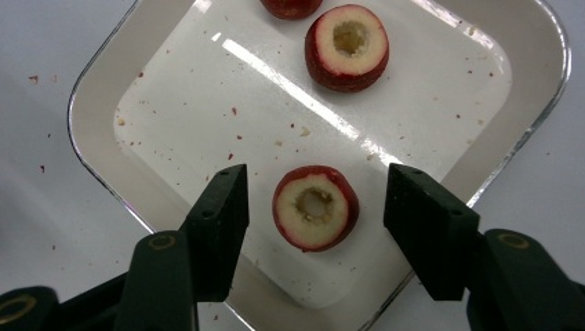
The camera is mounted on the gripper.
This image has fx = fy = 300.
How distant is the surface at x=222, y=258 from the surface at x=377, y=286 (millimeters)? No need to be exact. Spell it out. Sixty-three millimetres.
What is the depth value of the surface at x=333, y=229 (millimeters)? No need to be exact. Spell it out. One hundred one millimetres.
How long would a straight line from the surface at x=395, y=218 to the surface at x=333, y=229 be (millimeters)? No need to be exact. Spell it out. Twenty-one millimetres.
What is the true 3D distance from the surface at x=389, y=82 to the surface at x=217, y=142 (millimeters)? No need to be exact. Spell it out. Seventy-six millimetres.
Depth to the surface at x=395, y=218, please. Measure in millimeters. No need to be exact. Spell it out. Eighty-nine millimetres.
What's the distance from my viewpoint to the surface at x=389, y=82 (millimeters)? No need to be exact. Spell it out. One hundred twenty-one millimetres.
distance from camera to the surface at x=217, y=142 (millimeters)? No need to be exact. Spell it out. One hundred thirty-one millimetres.
